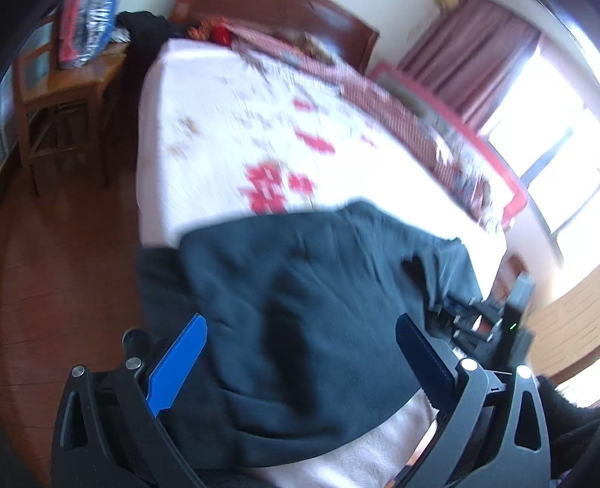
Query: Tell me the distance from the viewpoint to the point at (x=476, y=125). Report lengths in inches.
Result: 55
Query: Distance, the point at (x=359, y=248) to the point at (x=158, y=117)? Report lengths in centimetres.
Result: 34
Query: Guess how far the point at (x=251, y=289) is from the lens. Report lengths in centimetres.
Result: 16
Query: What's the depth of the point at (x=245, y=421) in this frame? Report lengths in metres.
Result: 0.11
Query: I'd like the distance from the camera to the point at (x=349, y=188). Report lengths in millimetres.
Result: 370
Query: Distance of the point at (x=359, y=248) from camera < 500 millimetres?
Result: Yep
